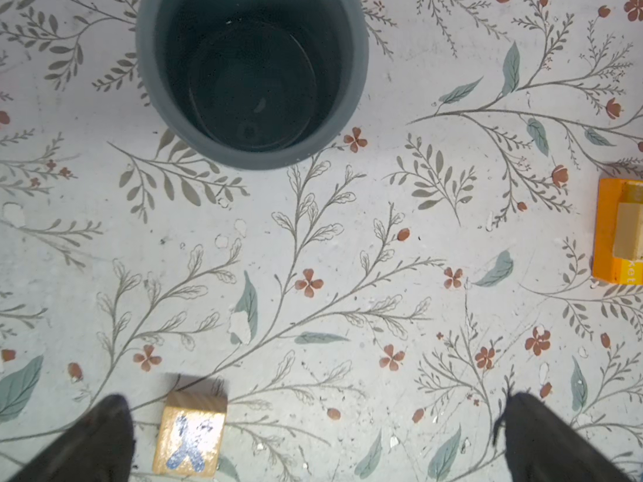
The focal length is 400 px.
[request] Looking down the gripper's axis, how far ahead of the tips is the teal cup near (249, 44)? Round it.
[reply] roughly 15 cm
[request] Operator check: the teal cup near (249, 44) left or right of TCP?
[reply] left
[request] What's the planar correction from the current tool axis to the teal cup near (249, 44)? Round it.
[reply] 3 cm left, then 6 cm up
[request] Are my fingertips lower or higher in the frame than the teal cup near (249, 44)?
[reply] lower
